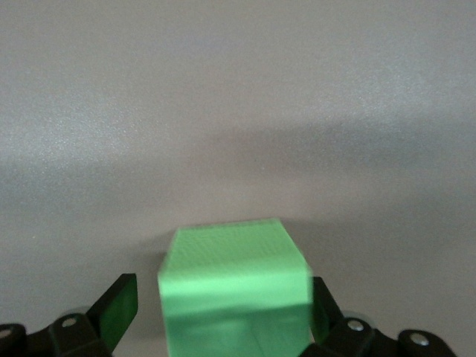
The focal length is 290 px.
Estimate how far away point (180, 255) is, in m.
0.137
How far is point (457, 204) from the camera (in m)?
0.181
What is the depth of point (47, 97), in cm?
15.9
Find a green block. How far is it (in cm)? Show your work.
Position in the image: (235, 288)
Edge pixels: (159, 288), (311, 288)
Apparent size = 311 − 159 = 152 px
Real size ≈ 6.3 cm
Depth = focal length × real size / apparent size = 290 × 6.3 / 152 = 12.0 cm
